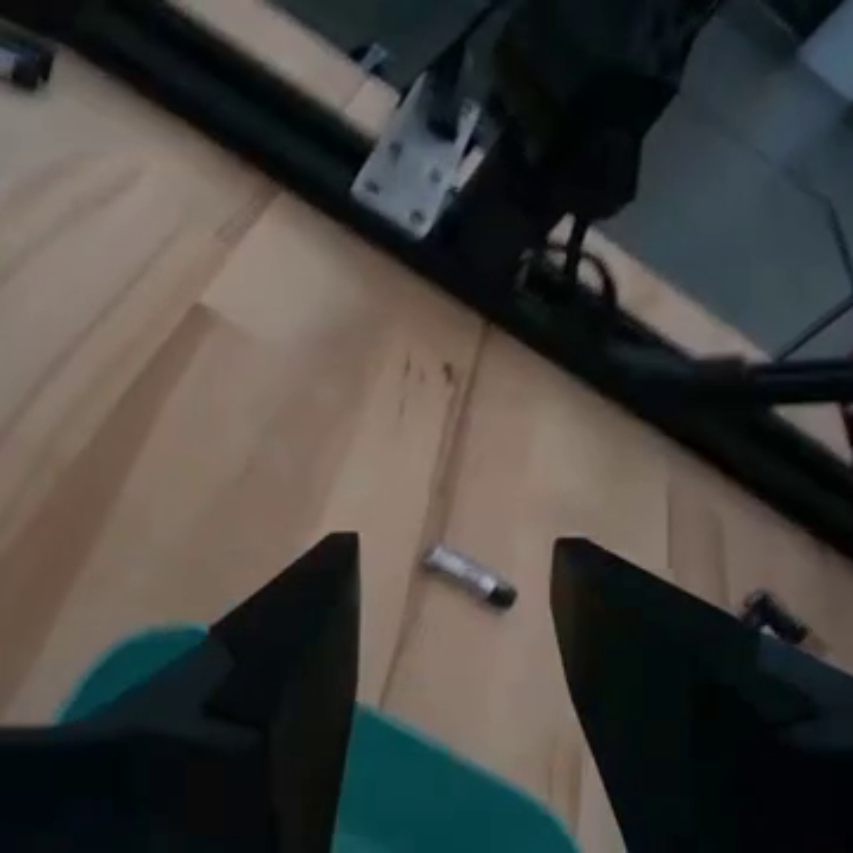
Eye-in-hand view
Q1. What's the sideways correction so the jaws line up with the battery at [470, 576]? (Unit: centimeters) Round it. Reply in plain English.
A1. Approximately 3 cm to the right.

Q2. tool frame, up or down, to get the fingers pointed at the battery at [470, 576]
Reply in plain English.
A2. Go down.

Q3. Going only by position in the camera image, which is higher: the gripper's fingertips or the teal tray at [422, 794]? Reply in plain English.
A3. In the camera image, the gripper's fingertips appear higher than the teal tray at [422, 794].

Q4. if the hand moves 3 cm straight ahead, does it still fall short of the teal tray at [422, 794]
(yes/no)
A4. yes

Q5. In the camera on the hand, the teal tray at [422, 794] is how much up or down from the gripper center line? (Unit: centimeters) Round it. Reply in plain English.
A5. Approximately 13 cm down.

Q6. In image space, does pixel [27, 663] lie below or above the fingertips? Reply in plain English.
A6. In the photo, pixel [27, 663] is below the fingertips.

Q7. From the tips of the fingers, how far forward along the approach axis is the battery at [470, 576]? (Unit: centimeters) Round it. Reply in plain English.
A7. Approx. 19 cm.

